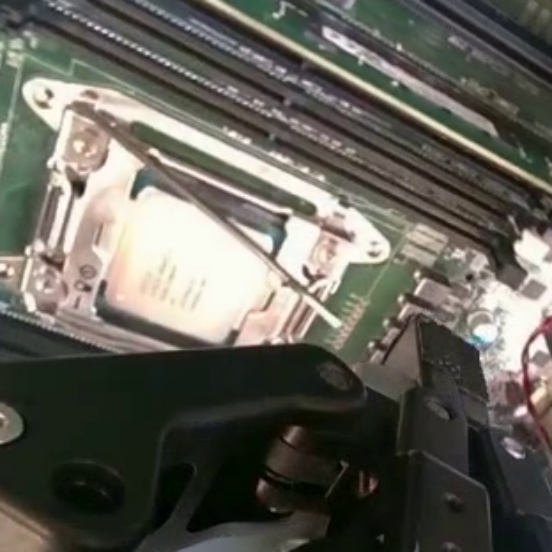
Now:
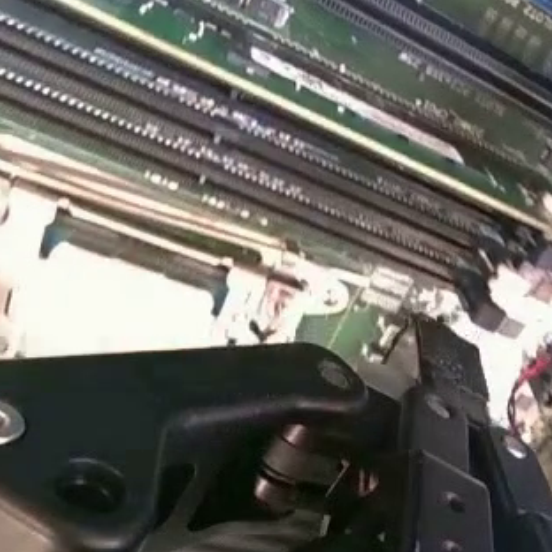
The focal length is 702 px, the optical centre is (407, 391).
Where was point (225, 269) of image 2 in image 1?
[285, 217]
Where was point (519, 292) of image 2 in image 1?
[541, 256]
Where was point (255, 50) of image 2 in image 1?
[327, 29]
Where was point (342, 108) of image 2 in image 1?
[396, 83]
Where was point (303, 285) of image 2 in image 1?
[351, 236]
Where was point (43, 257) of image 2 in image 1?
[131, 198]
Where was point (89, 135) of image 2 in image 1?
[179, 93]
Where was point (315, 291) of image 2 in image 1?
[361, 242]
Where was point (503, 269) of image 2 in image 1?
[527, 234]
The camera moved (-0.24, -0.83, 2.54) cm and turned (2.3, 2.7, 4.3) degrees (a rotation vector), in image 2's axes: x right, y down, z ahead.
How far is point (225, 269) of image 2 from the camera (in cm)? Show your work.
Same point in image 1: (285, 217)
Lens distortion: small
With the camera's turn undone = (285, 217) rotated by (-2.3, -2.7, -4.3) degrees = (240, 256)
Parallax in x = 240 - 225 = 15 px
Pixels from centre = 240 - 407 = -167 px
Depth = (focal length * move right - pixels from centre * move ahead) / parallax = (702 * (-0.24) - (-167) * 2.54) / 15 = (-168.48 - (-424.18)) / 15 = 255.7 / 15 = 17.0 cm
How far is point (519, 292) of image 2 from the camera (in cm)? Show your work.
Same point in image 1: (541, 256)
Lens distortion: small
With the camera's turn undone = (541, 256) rotated by (-2.3, -2.7, -4.3) degrees = (497, 278)
Parallax in x = 497 - 519 = -22 px
Pixels from centre = 497 - 407 = 90 px
Depth = (focal length * move right - pixels from centre * move ahead) / parallax = (702 * (-0.24) - 90 * 2.54) / (-22) = (-168.48 - 228.6) / (-22) = -397.08 / (-22) = 18.0 cm
